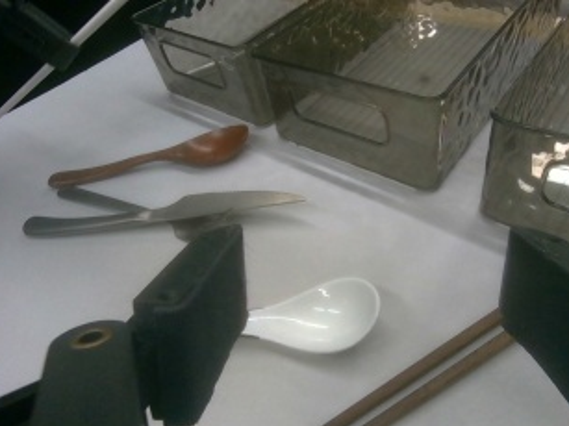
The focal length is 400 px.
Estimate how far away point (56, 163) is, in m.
0.37
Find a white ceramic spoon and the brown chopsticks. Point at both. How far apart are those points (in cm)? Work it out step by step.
White ceramic spoon: at (321, 315), depth ≈ 23.3 cm
Brown chopsticks: at (430, 386), depth ≈ 19.7 cm
Difference across the image ≈ 6.1 cm
Depth difference = 23.3 - 19.7 = 3.6 cm
Distance = √(difference across the image² + depth difference²) = √(6.1² + 3.6²) = 7.1 cm
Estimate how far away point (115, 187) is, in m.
0.34
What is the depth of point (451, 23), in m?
0.44
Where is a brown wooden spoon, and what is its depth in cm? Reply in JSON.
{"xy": [156, 156], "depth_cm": 34.2}
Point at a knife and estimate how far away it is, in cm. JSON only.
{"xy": [175, 212], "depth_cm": 29.3}
